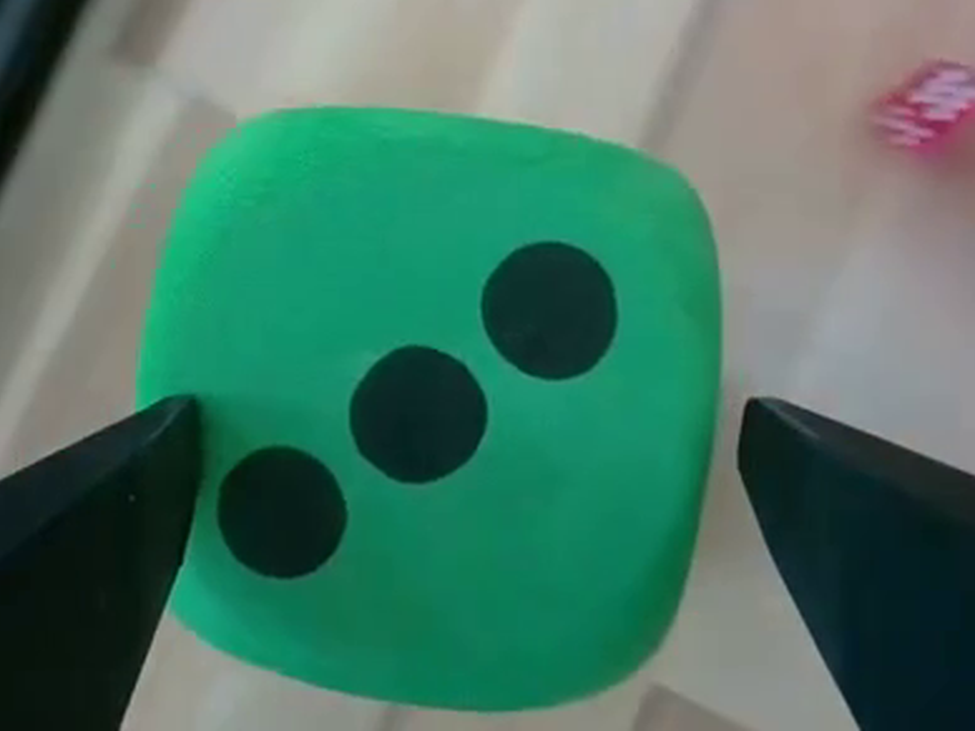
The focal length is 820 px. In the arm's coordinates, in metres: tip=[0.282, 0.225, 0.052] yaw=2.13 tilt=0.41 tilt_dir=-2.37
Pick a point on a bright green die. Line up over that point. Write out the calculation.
Bright green die: at (435, 410)
Where the gripper would land: (478, 427)
Offset right in the image ≈ -0.006 m
Offset up in the image ≈ 0.002 m
Image right, in the arm's axes = (cos(yaw), sin(yaw)) = (cos(2.13), sin(2.13)) = (-0.531, 0.848)
Image up, in the arm's axes = (-sin(yaw), cos(yaw)) = (-0.848, -0.531)
Move = offset right * image right + offset up * image up = -0.006 * (-0.531, 0.848) + 0.002 * (-0.848, -0.531) = (0.001, -0.006) m
New position = tip + move = (0.282, 0.225) + (0.001, -0.006) = (0.283, 0.219) m
Distance to move = sqrt(0.001^2 + (-0.006)^2) = 0.006 m
Lined up before the move (within 0.02 m)? 0.006 < 0.02, so yes
